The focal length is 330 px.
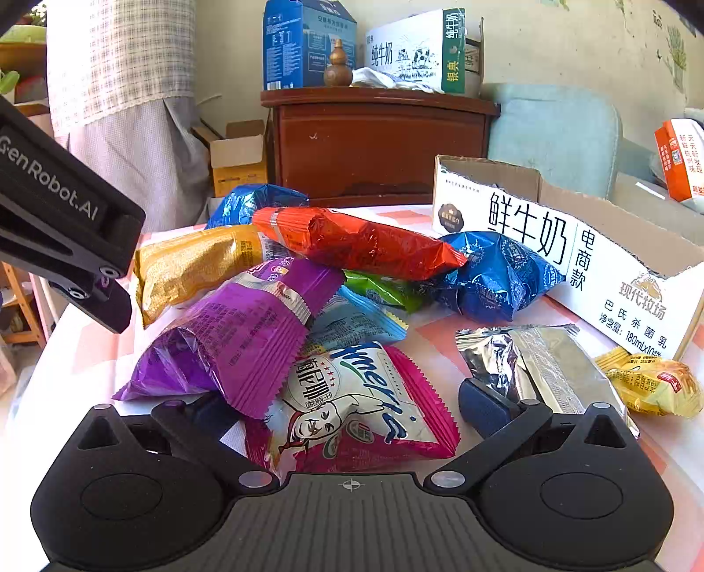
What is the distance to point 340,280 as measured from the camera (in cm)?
16.4

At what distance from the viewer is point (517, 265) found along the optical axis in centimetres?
17.8

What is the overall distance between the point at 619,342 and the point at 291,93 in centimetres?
58.1

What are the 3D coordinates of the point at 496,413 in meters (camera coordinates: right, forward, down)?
(0.047, 0.096, 0.036)

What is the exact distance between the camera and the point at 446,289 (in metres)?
0.186

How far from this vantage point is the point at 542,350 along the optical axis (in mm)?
132

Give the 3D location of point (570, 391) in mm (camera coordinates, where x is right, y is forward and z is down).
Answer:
(93, 115, 37)

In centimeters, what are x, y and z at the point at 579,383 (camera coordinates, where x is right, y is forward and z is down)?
(10.1, 11.8, 3.5)

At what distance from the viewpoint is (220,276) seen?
195 millimetres

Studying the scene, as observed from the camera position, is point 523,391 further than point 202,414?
Yes

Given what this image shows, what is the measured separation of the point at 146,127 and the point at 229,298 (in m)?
0.620

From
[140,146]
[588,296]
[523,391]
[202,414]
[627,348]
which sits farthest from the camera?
[140,146]

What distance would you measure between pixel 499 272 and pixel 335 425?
0.402 ft

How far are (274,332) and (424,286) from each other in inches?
4.14

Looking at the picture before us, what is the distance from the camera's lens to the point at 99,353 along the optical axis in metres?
0.168

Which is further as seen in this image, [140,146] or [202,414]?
[140,146]

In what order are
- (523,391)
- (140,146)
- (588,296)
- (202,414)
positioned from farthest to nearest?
(140,146) > (588,296) > (523,391) > (202,414)

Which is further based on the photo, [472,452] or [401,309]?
[401,309]

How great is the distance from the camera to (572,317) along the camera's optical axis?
0.204m

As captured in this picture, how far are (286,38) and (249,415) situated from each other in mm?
806

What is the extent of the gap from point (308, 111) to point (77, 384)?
55.3 centimetres

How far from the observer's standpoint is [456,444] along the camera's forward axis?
103mm

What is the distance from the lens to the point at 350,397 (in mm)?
105
